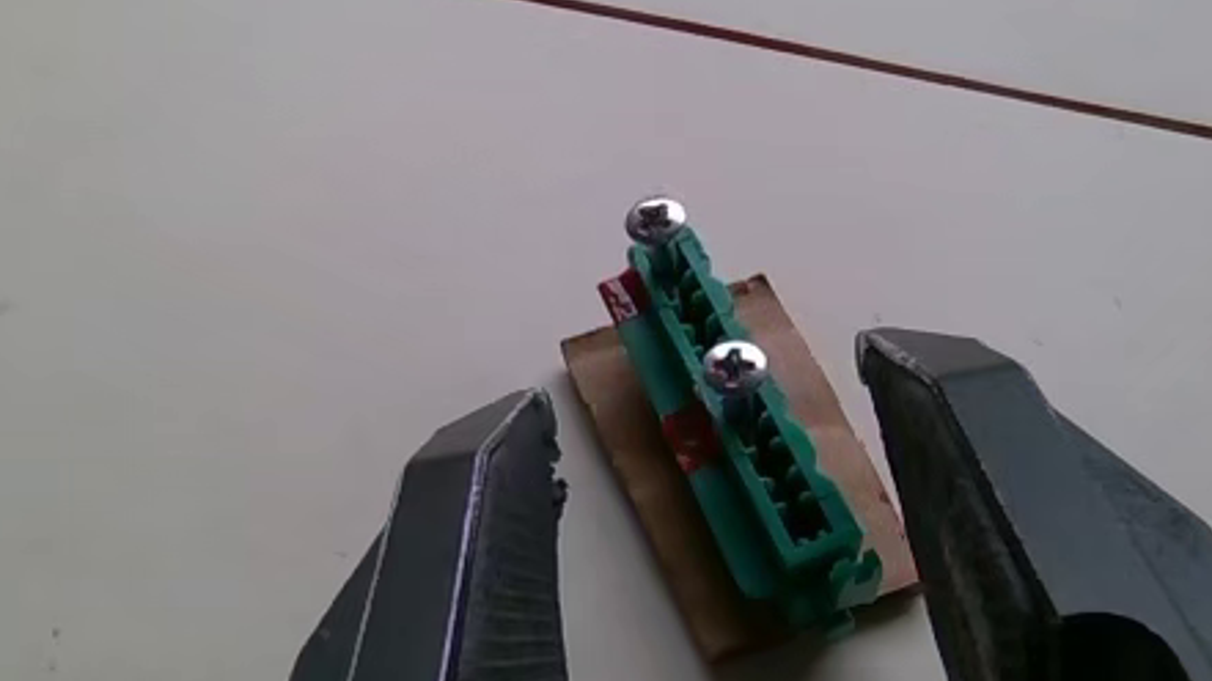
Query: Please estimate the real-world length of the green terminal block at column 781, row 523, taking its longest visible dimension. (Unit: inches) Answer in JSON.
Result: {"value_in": 1.7}
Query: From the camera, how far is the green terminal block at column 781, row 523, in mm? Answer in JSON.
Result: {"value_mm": 96}
